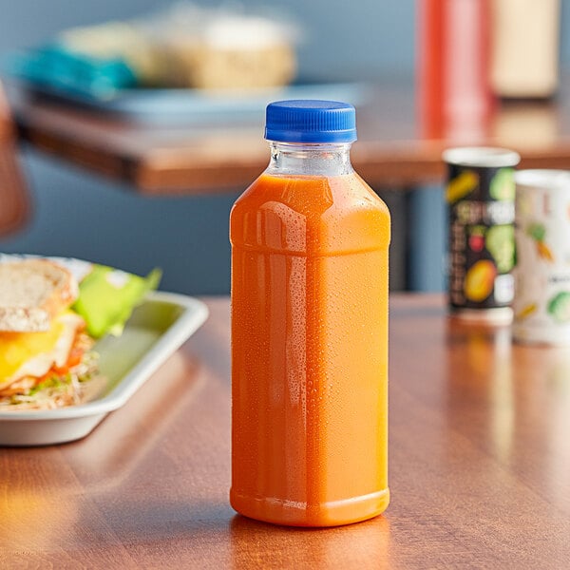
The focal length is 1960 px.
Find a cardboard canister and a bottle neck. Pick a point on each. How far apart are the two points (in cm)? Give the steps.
Cardboard canister: pixel (481, 232), depth ≈ 129.0 cm
Bottle neck: pixel (310, 159), depth ≈ 86.3 cm
Gap in the image plane ≈ 12.0 cm
Depth gap = 129.0 − 86.3 = 42.7 cm
Total distance = √(gap in the image plane² + depth gap²) = √(12.0² + 42.7²) = 44.4 cm
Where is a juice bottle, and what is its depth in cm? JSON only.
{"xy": [310, 329], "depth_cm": 85.5}
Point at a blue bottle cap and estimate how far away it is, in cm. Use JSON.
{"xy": [311, 122], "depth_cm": 84.0}
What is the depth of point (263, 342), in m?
0.862
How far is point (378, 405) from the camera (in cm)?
87.7
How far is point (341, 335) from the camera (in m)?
0.860
